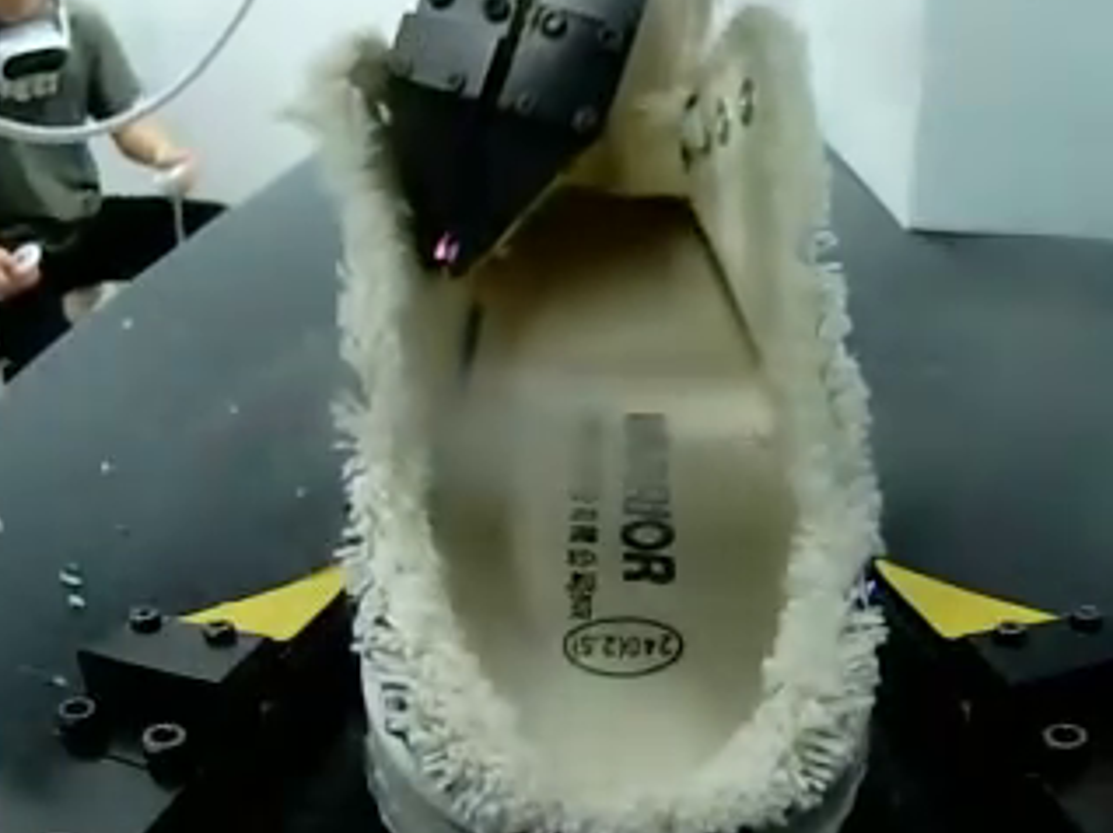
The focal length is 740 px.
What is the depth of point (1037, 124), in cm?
31.3
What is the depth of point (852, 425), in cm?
9.6
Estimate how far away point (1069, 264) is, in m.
0.305
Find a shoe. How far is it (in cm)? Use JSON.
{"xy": [607, 554], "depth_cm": 11.5}
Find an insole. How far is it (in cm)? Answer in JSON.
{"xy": [684, 495], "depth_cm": 12.7}
